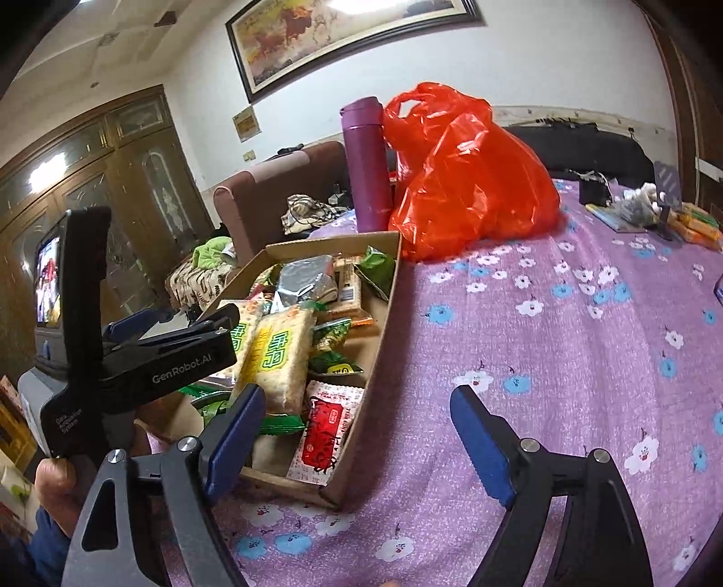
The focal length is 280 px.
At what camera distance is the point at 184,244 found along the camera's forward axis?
9.563 ft

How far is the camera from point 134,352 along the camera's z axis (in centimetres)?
10.0

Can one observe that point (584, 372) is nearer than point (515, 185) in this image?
Yes

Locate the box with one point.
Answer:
[381,314]

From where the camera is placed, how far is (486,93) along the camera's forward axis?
114.4 cm

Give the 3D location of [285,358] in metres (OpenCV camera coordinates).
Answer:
(-0.045, 0.030, 0.172)

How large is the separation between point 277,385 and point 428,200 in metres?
0.262

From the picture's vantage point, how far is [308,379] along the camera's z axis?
19.1 centimetres

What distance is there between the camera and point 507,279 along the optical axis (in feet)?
0.838

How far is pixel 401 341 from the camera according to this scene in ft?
0.758

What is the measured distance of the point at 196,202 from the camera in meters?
2.937

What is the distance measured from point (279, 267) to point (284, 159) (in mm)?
1455

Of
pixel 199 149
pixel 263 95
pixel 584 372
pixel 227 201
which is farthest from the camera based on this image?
pixel 199 149

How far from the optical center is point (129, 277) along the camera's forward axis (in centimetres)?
230.3

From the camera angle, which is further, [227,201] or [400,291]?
[227,201]

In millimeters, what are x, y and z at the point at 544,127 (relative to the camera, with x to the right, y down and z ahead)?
(1044, -1024, 1025)

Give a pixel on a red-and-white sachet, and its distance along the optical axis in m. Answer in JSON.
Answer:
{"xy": [326, 429], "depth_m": 0.156}

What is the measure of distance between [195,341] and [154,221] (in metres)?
3.429

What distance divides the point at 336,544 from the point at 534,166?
43.8cm
